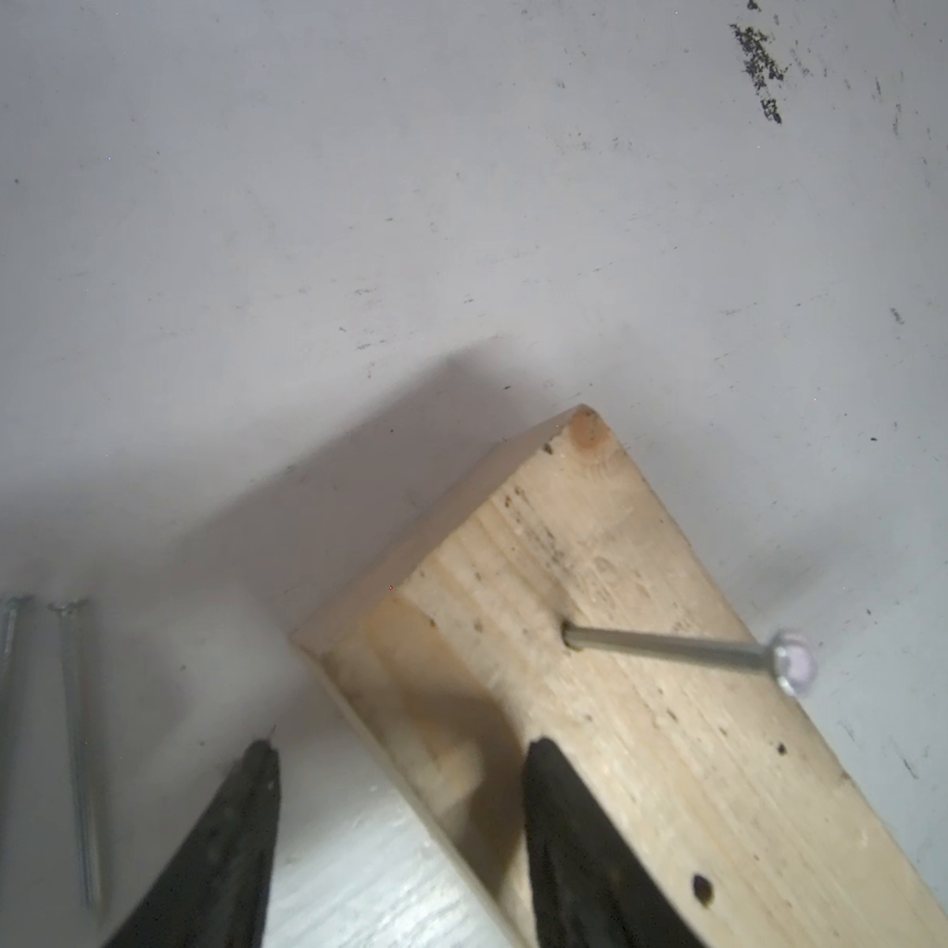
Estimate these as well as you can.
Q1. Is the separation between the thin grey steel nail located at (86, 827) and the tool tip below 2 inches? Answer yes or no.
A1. No

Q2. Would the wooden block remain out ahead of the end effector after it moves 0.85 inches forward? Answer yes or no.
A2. No

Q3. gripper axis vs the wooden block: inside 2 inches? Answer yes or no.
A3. No

